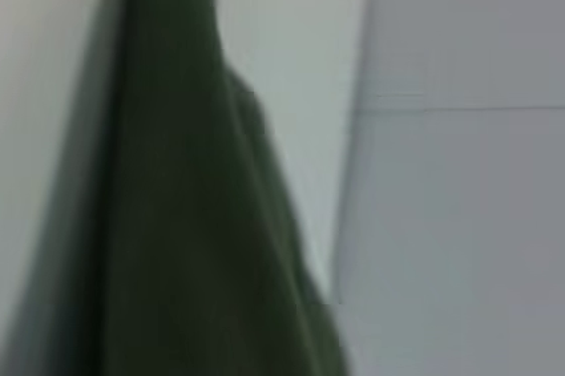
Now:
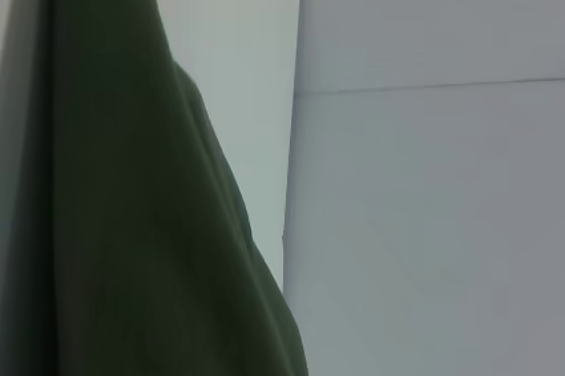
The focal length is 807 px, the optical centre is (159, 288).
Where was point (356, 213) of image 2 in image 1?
[423, 236]
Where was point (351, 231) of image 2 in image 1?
[417, 256]
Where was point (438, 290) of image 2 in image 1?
[507, 321]
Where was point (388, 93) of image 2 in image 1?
[462, 114]
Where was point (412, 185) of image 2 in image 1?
[484, 210]
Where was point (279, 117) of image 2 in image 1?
[346, 136]
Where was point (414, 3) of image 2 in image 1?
[492, 21]
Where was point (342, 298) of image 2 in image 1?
[404, 324]
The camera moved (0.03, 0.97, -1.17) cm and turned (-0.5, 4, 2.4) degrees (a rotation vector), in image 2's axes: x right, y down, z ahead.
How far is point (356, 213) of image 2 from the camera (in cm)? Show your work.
Match in image 1: (423, 236)
Lens distortion: small
With the camera's turn undone = (423, 236) rotated by (0.5, -4, -2.4) degrees = (360, 220)
Shift in y = 220 - 213 = 7 px, too small to triangulate
Depth ~ 87.0 cm
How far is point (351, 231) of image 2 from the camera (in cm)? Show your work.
Match in image 1: (417, 256)
Lens distortion: small
With the camera's turn undone = (417, 256) rotated by (0.5, -4, -2.4) degrees = (355, 240)
Shift in y = 240 - 231 = 9 px, too small to triangulate
Depth ~ 86.4 cm
